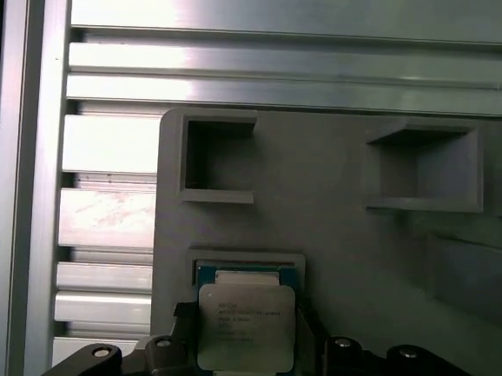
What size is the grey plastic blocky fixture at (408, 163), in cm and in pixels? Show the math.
Real size ≈ 5.1 cm
Endpoints: (365, 162), (482, 166)
Apparent size = √((482 - 365)² + (166 - 162)²) = 117 px
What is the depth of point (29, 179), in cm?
18.7
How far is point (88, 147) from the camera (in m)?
0.187
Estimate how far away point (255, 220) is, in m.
0.177
